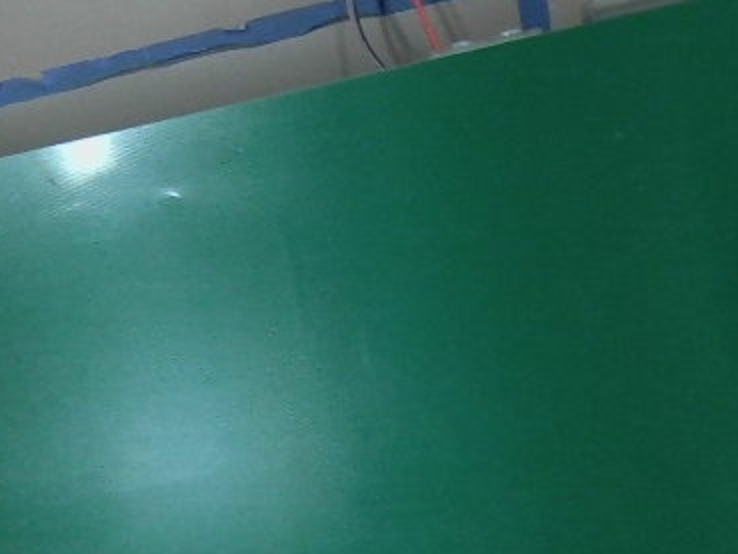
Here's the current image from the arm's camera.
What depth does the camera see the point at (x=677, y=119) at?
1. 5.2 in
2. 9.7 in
2
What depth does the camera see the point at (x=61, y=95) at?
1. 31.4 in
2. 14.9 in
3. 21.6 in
2
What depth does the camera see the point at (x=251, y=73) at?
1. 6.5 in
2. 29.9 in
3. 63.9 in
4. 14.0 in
4
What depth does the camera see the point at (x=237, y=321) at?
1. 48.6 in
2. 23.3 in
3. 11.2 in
3
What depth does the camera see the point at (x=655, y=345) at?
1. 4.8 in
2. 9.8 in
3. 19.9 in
2
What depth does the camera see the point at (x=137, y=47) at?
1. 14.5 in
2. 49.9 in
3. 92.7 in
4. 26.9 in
1
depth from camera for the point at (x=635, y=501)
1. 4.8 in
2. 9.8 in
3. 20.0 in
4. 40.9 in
2
